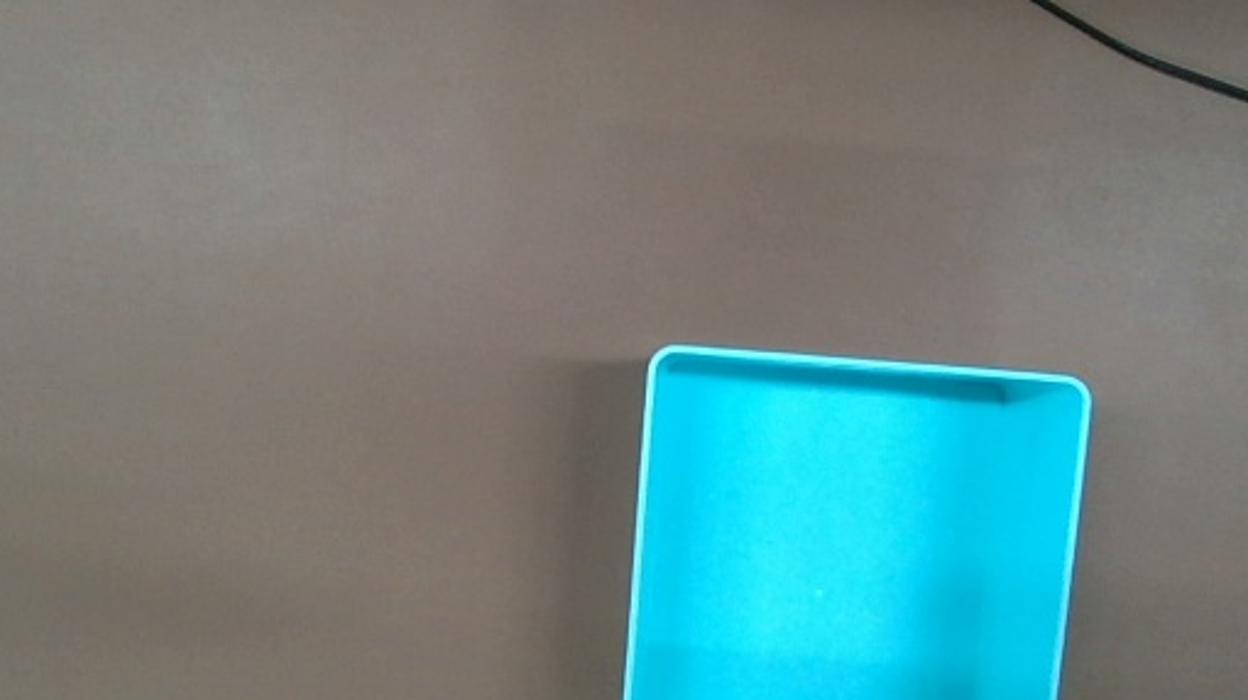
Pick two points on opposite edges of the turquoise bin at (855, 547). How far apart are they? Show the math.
Physical span ≈ 26.0 cm
Opposite edges: (631, 621), (1060, 655)
Span in the image = √((1060 − 631)² + (655 − 621)²) = 430 px
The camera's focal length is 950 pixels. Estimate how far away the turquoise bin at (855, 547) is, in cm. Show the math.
Depth = focal length × physical span ÷ span in the image = 950 × 26.0 ÷ 430 = 57.4 cm
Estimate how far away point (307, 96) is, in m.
0.606
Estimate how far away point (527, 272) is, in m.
0.610
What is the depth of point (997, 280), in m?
0.602
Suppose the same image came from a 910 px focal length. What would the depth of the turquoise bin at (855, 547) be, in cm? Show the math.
Depth = focal length × physical span ÷ span in the image = 910 × 26.0 ÷ 430 = 55.0 cm
